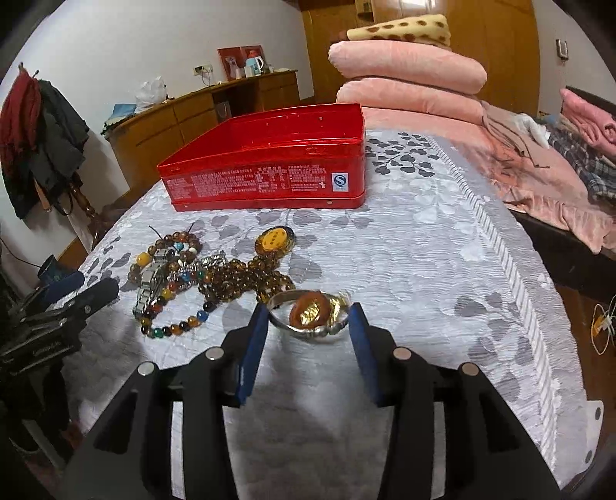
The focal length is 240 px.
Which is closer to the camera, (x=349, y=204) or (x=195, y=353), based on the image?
(x=195, y=353)

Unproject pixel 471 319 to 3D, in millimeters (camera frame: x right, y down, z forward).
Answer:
(106, 44, 125)

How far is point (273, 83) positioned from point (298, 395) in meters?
2.676

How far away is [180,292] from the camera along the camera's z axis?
0.574ft

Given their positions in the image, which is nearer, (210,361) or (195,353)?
(210,361)

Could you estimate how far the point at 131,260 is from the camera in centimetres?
21.7

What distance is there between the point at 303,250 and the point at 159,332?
132 mm

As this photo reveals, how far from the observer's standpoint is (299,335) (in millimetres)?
134

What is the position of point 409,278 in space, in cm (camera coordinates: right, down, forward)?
(7.2, 1.9, 16.0)

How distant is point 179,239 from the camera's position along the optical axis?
213 millimetres

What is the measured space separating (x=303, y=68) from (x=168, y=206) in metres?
3.973

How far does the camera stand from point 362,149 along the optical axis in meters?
0.193

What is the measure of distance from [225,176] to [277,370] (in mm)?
193

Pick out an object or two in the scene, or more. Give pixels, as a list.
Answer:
- multicolour bead bracelet (173, 323)
- silver bangle (308, 327)

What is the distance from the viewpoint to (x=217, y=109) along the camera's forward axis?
161.3cm

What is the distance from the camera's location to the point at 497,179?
0.569 m

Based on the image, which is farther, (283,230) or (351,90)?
(351,90)

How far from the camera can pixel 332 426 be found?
0.313 feet
